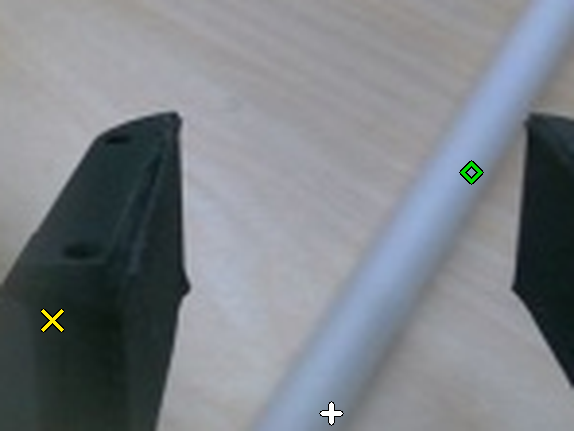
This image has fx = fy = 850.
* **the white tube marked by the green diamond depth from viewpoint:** 16.8 cm
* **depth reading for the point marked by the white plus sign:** 15.1 cm
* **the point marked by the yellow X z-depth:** 7.4 cm
